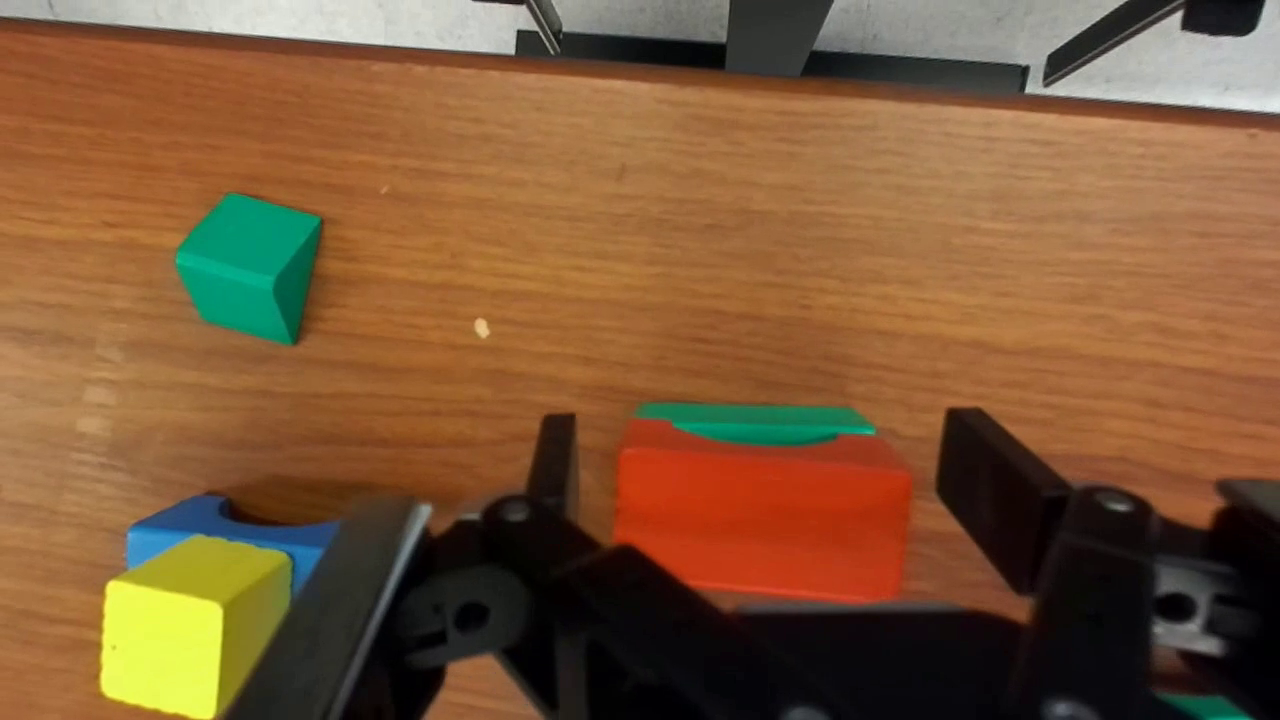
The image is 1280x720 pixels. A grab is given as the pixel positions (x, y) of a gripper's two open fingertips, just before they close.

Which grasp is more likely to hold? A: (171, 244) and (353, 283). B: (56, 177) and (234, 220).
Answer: A

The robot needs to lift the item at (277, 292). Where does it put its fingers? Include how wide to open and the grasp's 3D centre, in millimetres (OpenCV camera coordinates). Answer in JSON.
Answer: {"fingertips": [[179, 187], [347, 342]], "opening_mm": 67, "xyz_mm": [-112, -29, 218]}

